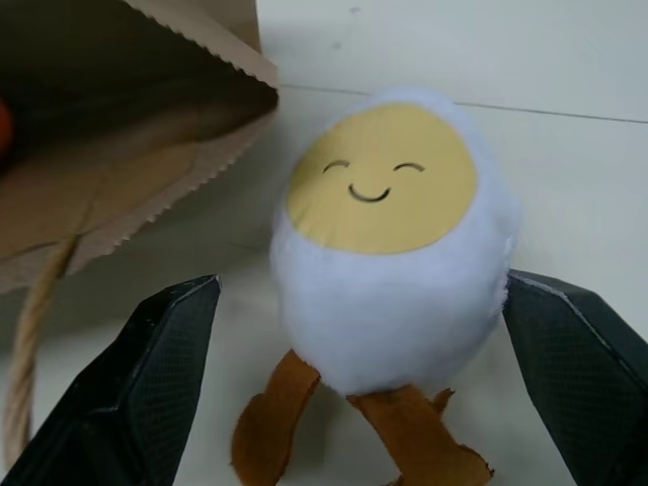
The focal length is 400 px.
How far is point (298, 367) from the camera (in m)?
0.097
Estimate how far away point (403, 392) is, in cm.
8.4
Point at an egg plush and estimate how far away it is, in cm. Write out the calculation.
Location: (389, 244)
Edge pixels: (277, 280), (501, 306)
Span in the image = sqrt((501 - 277)^2 + (306 - 280)^2) = 226 px
True span ≈ 5.3 cm
Depth = focal length * true span / span in the image = 400 * 5.3 / 226 = 9.4 cm
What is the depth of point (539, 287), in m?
0.082
